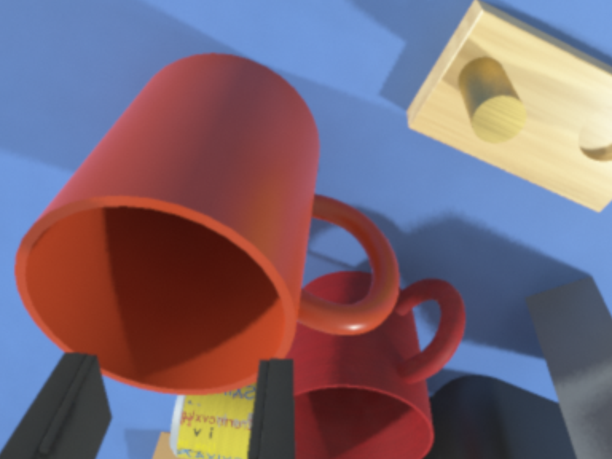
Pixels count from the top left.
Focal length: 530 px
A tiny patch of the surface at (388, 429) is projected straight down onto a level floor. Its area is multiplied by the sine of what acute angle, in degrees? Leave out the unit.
3
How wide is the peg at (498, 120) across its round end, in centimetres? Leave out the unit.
1.6
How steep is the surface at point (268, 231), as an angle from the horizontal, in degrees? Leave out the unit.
90
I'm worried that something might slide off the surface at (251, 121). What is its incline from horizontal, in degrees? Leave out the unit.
90
